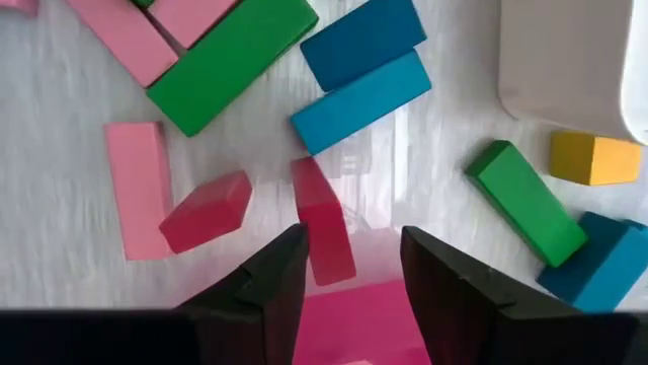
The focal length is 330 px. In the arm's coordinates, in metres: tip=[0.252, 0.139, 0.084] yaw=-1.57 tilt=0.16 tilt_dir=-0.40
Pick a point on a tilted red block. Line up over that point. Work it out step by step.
Tilted red block: pixel (205, 214)
Going straight down, the gripper lands at: (332, 180)
Error right in the image ≈ -0.057 m
Error up in the image ≈ 0.001 m
Image right, in the arm's axes = (cos(yaw), sin(yaw)) = (cos(-1.57), sin(-1.57)) = (0.001, -1.000)
Image up, in the arm's axes = (-sin(yaw), cos(yaw)) = (1.000, 0.001)
Move = error right · image right + error up · image up = -0.057 · (0.001, -1.000) + 0.001 · (1.000, 0.001) = (0.001, 0.057) m
Goal = tip + move = (0.252, 0.139) + (0.001, 0.057) = (0.253, 0.196) m
Distance to move = √(0.001² + 0.057²) = 0.057 m
Lined up to begin with (within 0.02 m)? 0.057 ≥ 0.02, so no
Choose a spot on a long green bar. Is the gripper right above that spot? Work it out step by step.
Long green bar: pixel (231, 61)
Going straight down, the gripper lands at: (332, 180)
Error right in the image ≈ -0.053 m
Error up in the image ≈ 0.066 m
Image right, in the arm's axes = (cos(yaw), sin(yaw)) = (cos(-1.57), sin(-1.57)) = (0.001, -1.000)
Image up, in the arm's axes = (-sin(yaw), cos(yaw)) = (1.000, 0.001)
Move = error right · image right + error up · image up = -0.053 · (0.001, -1.000) + 0.066 · (1.000, 0.001) = (0.066, 0.053) m
Goal = tip + move = (0.252, 0.139) + (0.066, 0.053) = (0.318, 0.192) m
Distance to move = √(0.066² + 0.053²) = 0.085 m
Lined up (within 0.02 m)? 0.085 ≥ 0.02, so no
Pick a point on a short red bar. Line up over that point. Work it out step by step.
Short red bar: pixel (322, 232)
Going straight down, the gripper lands at: (332, 180)
Error right in the image ≈ -0.011 m
Error up in the image ≈ 0.001 m
Image right, in the arm's axes = (cos(yaw), sin(yaw)) = (cos(-1.57), sin(-1.57)) = (0.001, -1.000)
Image up, in the arm's axes = (-sin(yaw), cos(yaw)) = (1.000, 0.001)
Move = error right · image right + error up · image up = -0.011 · (0.001, -1.000) + 0.001 · (1.000, 0.001) = (0.001, 0.011) m
Goal = tip + move = (0.252, 0.139) + (0.001, 0.011) = (0.253, 0.150) m
Distance to move = √(0.001² + 0.011²) = 0.011 m
Lined up to begin with (within 0.02 m)? 0.011 < 0.02, so yes
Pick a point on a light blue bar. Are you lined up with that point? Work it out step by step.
Light blue bar: pixel (359, 101)
Going straight down, the gripper lands at: (332, 180)
Error right in the image ≈ 0.013 m
Error up in the image ≈ 0.046 m
Image right, in the arm's axes = (cos(yaw), sin(yaw)) = (cos(-1.57), sin(-1.57)) = (0.001, -1.000)
Image up, in the arm's axes = (-sin(yaw), cos(yaw)) = (1.000, 0.001)
Move = error right · image right + error up · image up = 0.013 · (0.001, -1.000) + 0.046 · (1.000, 0.001) = (0.046, -0.013) m
Goal = tip + move = (0.252, 0.139) + (0.046, -0.013) = (0.298, 0.126) m
Distance to move = √(0.046² + (-0.013)²) = 0.048 m
Lined up (within 0.02 m)? 0.048 ≥ 0.02, so no
